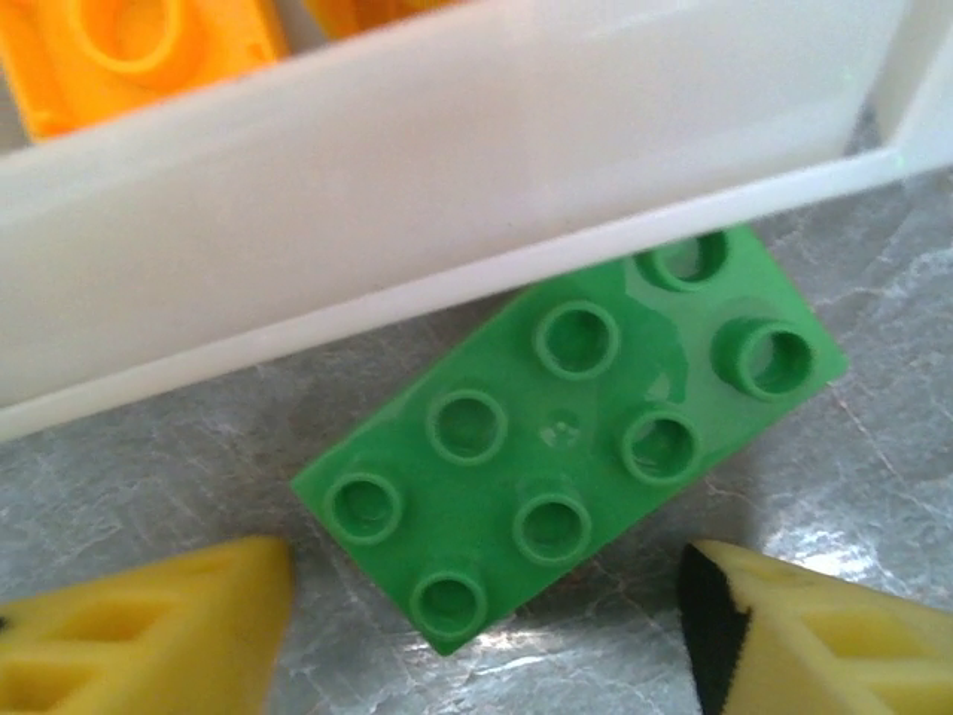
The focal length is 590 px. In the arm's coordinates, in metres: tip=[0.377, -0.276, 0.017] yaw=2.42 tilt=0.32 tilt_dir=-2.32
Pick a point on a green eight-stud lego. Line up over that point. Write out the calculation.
Green eight-stud lego: at (568, 446)
Going straight down, the gripper lands at: (476, 575)
Gap right in the picture ~ 0.012 m
Gap up in the picture ~ 0.027 m
Picture right, in the arm's axes = (cos(yaw), sin(yaw)) = (cos(2.42), sin(2.42)) = (-0.751, 0.661)
Picture up, in the arm's axes = (-sin(yaw), cos(yaw)) = (-0.661, -0.751)
Move = gap right * picture right + gap up * picture up = 0.012 * (-0.751, 0.661) + 0.027 * (-0.661, -0.751) = (-0.027, -0.012) m
Goal = tip + move = (0.377, -0.276) + (-0.027, -0.012) = (0.350, -0.288) m
Distance to move = sqrt((-0.027)**2 + (-0.012)**2) = 0.030 m
Lined up already (within 0.02 m)? 0.030 >= 0.02, so no
